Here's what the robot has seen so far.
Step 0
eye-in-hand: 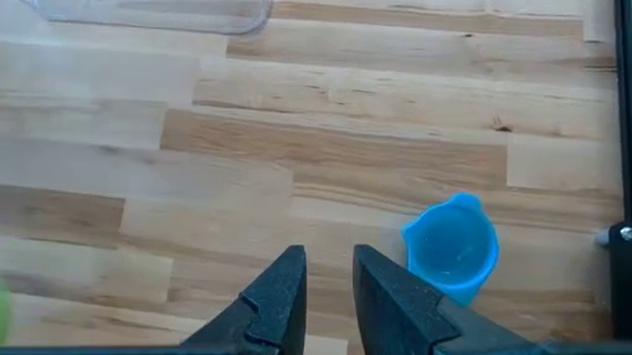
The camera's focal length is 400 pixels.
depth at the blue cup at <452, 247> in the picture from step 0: 0.298 metres.
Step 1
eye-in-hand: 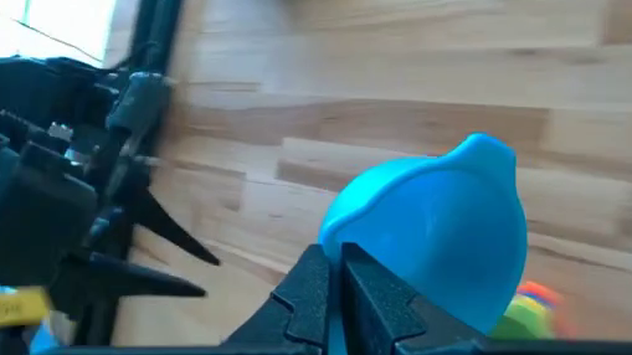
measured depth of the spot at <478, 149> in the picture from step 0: 0.336 metres.
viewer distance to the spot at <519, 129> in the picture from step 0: 0.340 metres.
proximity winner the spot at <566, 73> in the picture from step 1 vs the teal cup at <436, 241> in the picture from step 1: The teal cup at <436, 241> in the picture from step 1.
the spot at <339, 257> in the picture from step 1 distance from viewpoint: 0.097 metres.
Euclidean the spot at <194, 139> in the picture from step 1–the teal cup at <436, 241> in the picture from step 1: 0.417 metres.
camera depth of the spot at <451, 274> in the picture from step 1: 0.128 metres.
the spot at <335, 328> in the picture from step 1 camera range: 0.091 metres.
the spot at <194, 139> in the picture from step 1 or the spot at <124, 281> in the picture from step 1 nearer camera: The spot at <124, 281> in the picture from step 1.
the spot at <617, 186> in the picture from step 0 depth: 0.327 metres.
